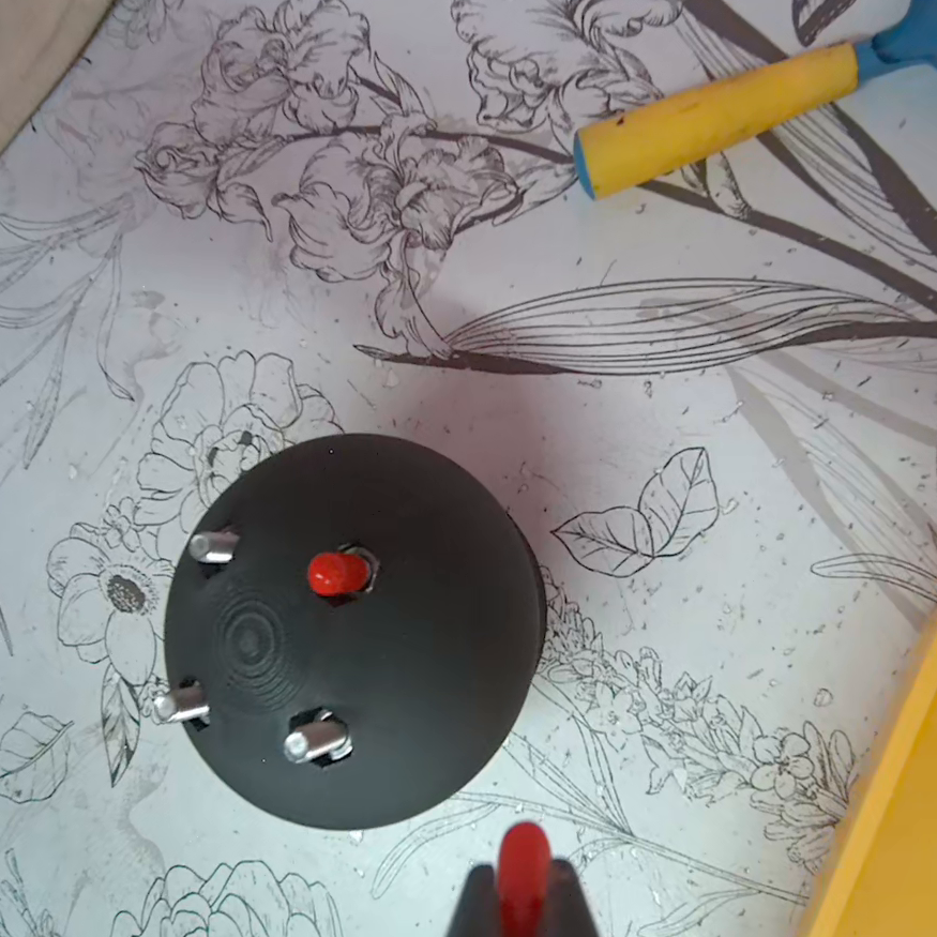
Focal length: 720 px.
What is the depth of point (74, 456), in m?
0.357
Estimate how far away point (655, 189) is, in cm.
28.8
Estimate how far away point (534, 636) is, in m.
0.235
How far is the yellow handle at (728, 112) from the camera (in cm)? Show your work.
Physical size ~ 10.2 cm
Opposite edges: (579, 168), (857, 64)
Size in the image = sqrt((857 - 579)**2 + (168 - 64)**2) = 297 px
Depth = focal length * physical size / size in the image = 720 * 10.2 / 297 = 24.7 cm
